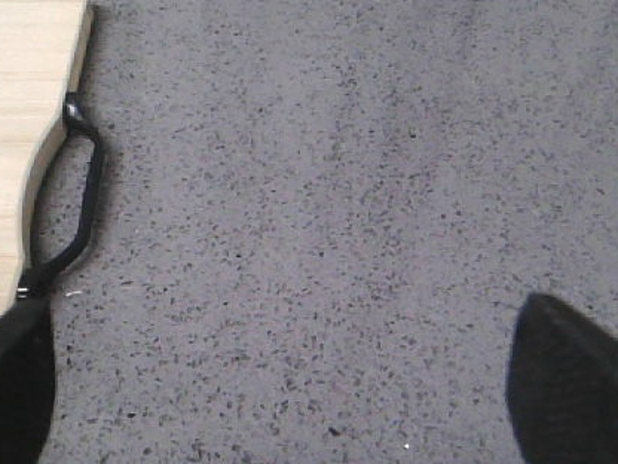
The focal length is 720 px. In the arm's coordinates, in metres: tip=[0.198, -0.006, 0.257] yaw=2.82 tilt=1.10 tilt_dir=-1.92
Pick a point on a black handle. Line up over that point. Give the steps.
Black handle: at (36, 278)
Where the gripper would land: below the image
Gap right in the image ≈ -0.092 m
Gap up in the image ≈ 0.099 m
Image right, in the arm's axes = (cos(yaw), sin(yaw)) = (cos(2.82), sin(2.82)) = (-0.949, 0.316)
Image up, in the arm's axes = (-sin(yaw), cos(yaw)) = (-0.316, -0.949)
Move = gap right * image right + gap up * image up = -0.092 * (-0.949, 0.316) + 0.099 * (-0.316, -0.949) = (0.056, -0.123) m
New position = tip + move = (0.198, -0.006) + (0.056, -0.123) = (0.254, -0.129) m
Distance to move = sqrt(0.056^2 + (-0.123)^2) = 0.135 m
Lined up before the move (within 0.02 m)? 0.135 >= 0.02, so no
